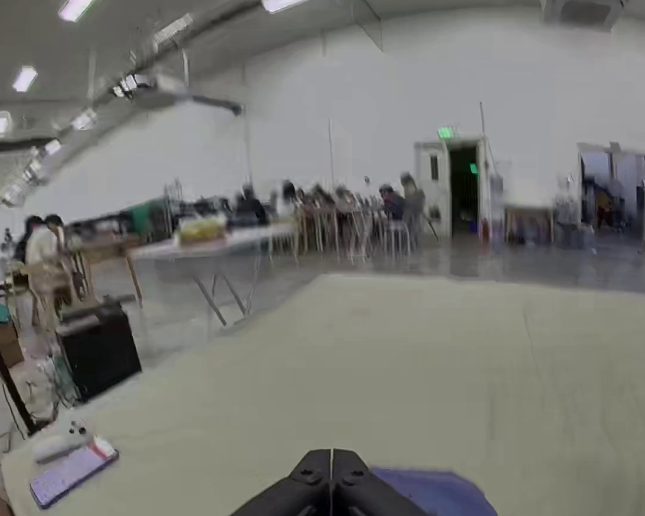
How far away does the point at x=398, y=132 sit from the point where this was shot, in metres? 7.259 m.
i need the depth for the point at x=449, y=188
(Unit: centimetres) About 698.5 cm from the camera.
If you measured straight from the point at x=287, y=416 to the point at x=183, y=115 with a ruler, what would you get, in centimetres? Just about 1096.5 cm.
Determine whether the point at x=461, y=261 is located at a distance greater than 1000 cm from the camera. No.
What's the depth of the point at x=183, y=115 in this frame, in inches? Looks like 371.2 in.
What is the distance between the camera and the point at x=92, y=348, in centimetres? The point at x=92, y=348 sits about 132.6 cm away.
